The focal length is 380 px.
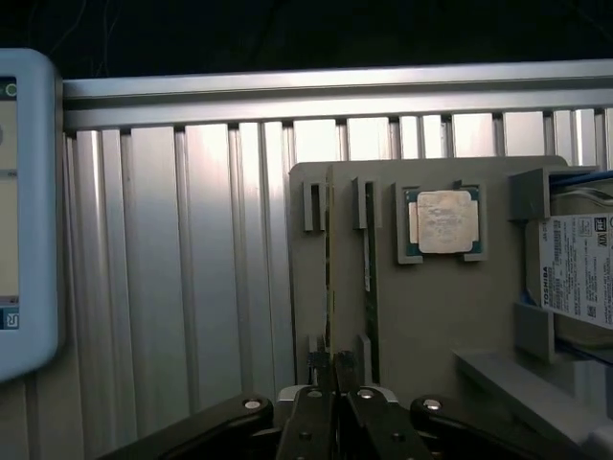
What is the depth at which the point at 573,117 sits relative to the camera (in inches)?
11.34

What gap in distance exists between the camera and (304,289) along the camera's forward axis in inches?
10.82

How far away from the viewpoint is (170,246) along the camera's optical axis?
27.8 cm

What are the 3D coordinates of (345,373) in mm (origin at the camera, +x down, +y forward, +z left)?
(46, 124, -13)

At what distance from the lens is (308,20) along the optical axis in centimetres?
108.2

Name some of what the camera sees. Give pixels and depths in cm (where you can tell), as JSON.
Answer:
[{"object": "processor chip", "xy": [445, 222], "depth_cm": 26.2}, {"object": "grey holder tray", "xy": [442, 317], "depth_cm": 27.6}, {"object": "hard drive", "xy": [575, 274], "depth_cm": 22.2}, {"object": "ram", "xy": [329, 267]}]

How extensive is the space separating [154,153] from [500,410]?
31.9cm

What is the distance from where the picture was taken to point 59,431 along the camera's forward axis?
10.82 inches

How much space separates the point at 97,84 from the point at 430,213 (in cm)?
25.9

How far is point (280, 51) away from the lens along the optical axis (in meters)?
1.079

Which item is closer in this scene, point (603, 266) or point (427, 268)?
point (603, 266)

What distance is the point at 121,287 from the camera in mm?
277

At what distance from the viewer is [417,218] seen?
0.262 metres

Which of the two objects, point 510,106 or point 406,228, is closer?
point 406,228

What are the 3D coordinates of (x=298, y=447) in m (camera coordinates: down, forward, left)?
(0.044, 0.078, 0.001)

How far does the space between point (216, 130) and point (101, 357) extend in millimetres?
189

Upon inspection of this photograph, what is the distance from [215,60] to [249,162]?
945mm

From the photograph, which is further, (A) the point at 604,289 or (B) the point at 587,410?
(A) the point at 604,289
